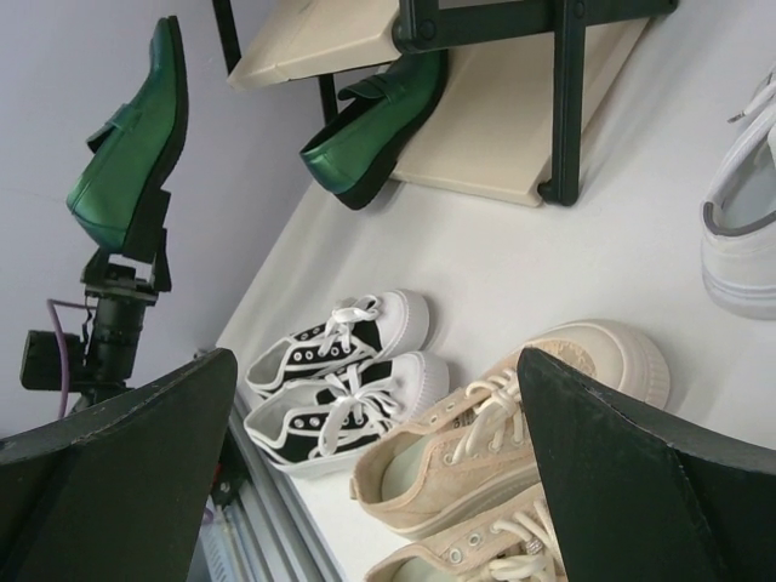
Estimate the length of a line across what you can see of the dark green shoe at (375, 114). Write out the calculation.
Physical span ~ 11.4 cm
Endpoints: (341, 92), (410, 138)
Span in pixels = sqrt((410 - 341)**2 + (138 - 92)**2) = 83 px
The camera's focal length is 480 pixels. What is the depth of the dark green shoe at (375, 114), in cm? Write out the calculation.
Depth = focal length * physical span / span in pixels = 480 * 11.4 / 83 = 65.9 cm
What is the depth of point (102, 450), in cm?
7.8
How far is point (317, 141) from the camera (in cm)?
65.0
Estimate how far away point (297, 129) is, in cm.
93.1
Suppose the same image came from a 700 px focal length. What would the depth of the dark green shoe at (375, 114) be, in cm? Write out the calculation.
Depth = focal length * physical span / span in pixels = 700 * 11.4 / 83 = 96.1 cm
